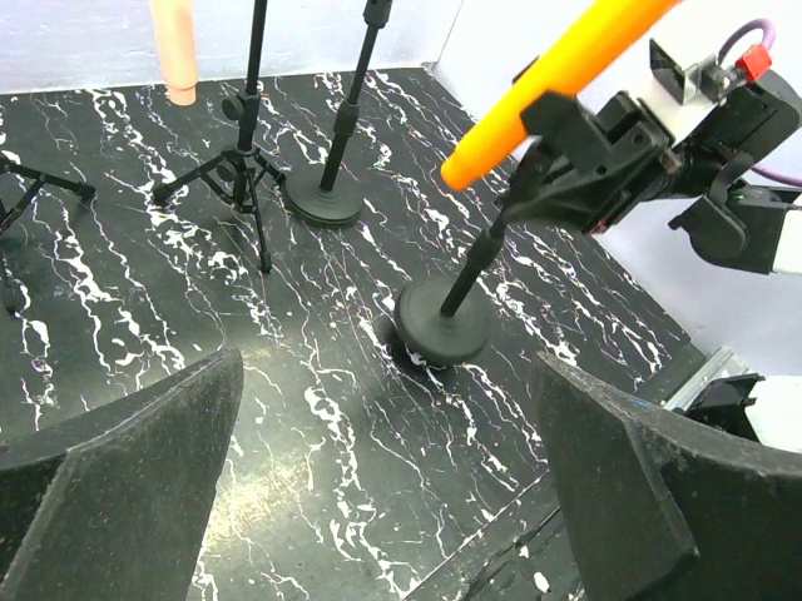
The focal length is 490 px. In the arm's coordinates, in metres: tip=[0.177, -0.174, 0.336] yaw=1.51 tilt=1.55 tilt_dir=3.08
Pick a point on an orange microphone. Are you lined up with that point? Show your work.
Orange microphone: pixel (610, 25)
Spot straight below the gripper: (249, 567)
Offset right in the image: about 0.111 m
Offset up in the image: about 0.213 m
Image right, in the arm's axes = (cos(yaw), sin(yaw)) = (cos(1.51), sin(1.51)) = (0.061, 0.998)
Image up, in the arm's axes = (-sin(yaw), cos(yaw)) = (-0.998, 0.061)
Move = offset right * image right + offset up * image up = 0.111 * (0.061, 0.998) + 0.213 * (-0.998, 0.061) = (-0.206, 0.124) m
Goal = tip + move = (0.177, -0.174) + (-0.206, 0.124) = (-0.029, -0.050) m
Distance to move = sqrt((-0.206)^2 + 0.124^2) = 0.240 m
Lined up (within 0.02 m)? 0.240 >= 0.02, so no
